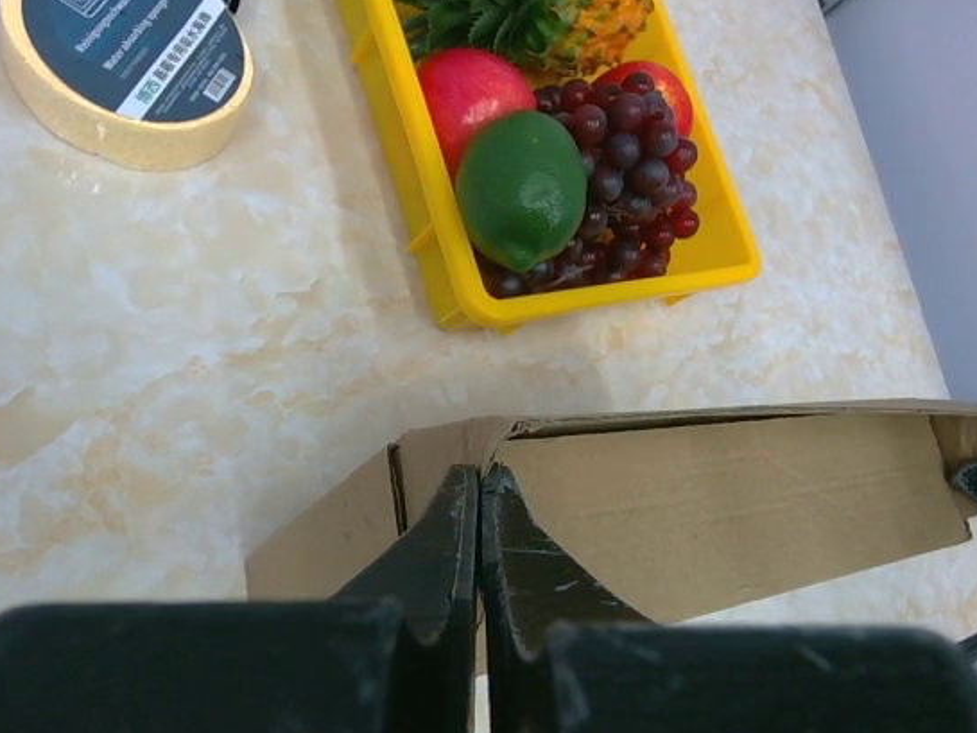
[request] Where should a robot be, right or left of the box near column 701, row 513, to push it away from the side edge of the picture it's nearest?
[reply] right
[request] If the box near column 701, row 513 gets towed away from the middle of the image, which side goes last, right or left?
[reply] left
